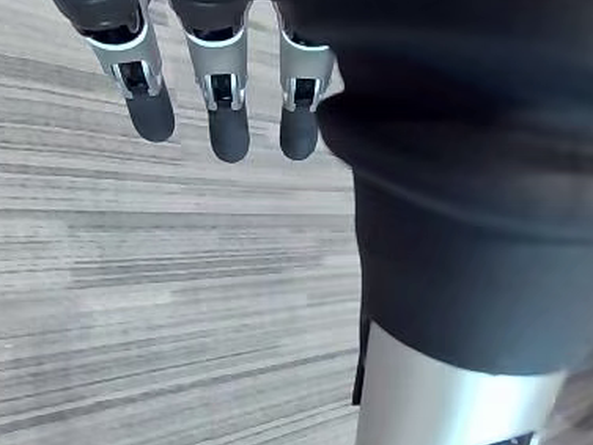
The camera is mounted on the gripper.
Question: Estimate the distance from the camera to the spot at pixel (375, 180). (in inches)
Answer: 2.7 inches

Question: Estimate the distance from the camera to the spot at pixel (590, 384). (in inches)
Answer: 49.2 inches

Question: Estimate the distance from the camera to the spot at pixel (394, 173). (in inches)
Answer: 2.5 inches

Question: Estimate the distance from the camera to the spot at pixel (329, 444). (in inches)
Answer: 27.6 inches

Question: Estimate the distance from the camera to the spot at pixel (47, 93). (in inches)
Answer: 21.5 inches

